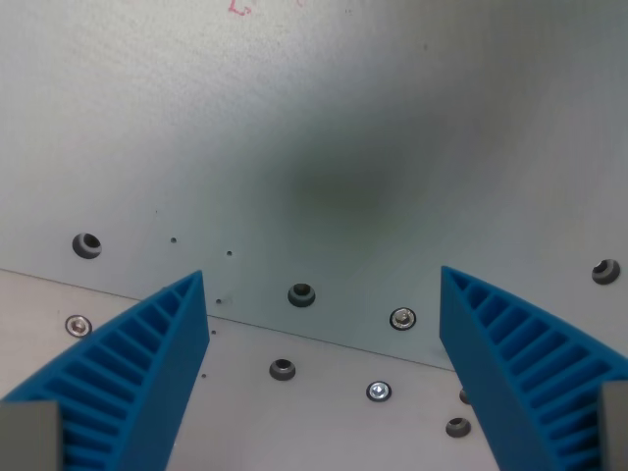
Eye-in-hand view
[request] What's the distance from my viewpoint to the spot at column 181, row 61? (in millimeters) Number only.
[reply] 333
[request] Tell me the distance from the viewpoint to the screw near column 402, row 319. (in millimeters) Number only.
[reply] 402
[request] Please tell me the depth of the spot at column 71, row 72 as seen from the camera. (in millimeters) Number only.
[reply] 335
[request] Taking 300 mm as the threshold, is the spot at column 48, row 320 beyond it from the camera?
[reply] yes
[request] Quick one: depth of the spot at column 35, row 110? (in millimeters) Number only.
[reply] 344
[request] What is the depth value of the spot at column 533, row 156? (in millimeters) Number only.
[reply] 355
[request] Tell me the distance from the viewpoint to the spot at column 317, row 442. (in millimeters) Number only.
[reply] 443
